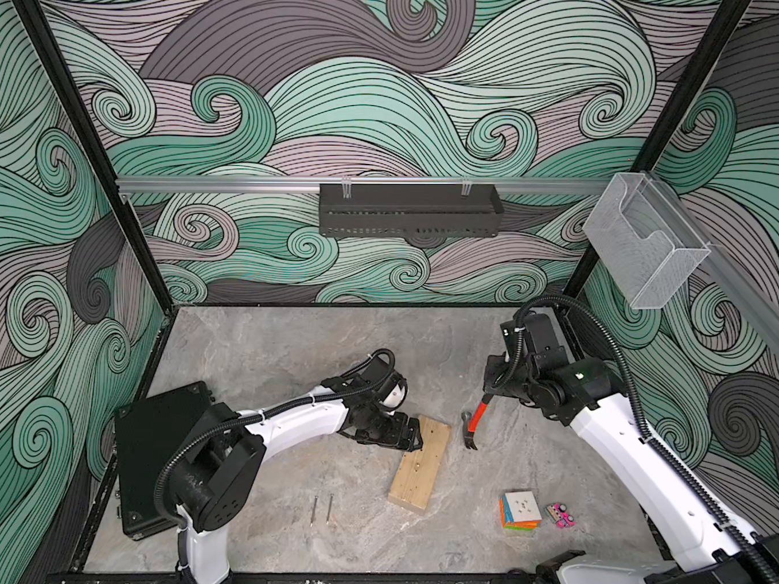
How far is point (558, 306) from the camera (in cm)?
126.8
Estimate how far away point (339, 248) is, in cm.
114.0
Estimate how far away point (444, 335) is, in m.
1.171
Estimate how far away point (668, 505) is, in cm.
42.6
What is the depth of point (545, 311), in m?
1.223
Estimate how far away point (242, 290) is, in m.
1.244
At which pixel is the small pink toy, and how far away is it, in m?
(557, 512), 0.830 m
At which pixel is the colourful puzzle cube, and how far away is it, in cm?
(518, 511), 80.3 cm
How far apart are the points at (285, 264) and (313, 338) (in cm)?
22.4
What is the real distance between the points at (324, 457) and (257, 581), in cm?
27.2
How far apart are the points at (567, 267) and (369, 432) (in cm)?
80.3
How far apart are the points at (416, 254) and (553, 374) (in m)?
0.702
